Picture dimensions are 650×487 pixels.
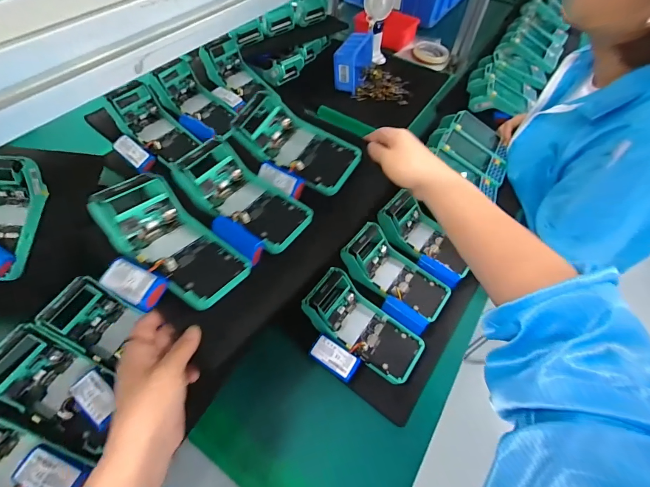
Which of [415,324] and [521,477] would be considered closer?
[521,477]

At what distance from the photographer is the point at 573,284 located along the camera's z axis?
28.4cm

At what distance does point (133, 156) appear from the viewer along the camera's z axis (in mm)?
563

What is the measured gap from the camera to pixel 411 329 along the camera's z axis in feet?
1.546

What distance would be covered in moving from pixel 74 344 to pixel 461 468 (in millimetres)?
597

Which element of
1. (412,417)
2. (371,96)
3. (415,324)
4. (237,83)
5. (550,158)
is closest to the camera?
(412,417)

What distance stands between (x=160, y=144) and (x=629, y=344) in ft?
2.221

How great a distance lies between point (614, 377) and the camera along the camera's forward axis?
251 mm

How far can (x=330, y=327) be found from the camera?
17.95 inches

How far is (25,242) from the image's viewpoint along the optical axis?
0.468 meters

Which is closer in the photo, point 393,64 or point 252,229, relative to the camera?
point 252,229

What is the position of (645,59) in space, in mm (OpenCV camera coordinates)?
(446, -256, 459)

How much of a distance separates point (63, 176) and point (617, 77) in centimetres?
91.7

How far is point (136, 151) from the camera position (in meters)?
0.565

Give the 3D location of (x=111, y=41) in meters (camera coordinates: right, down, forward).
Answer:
(-0.133, -0.126, 0.206)

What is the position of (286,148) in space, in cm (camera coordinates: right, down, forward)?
(-5.5, -13.7, 47.4)

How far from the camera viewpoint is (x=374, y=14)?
84.0 cm

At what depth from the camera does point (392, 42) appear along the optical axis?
1011 mm

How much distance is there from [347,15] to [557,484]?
1.381 meters

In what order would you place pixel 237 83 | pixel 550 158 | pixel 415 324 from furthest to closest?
pixel 237 83, pixel 550 158, pixel 415 324

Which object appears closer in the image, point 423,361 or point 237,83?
point 423,361

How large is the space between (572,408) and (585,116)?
0.463m

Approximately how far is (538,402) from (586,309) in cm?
8.7
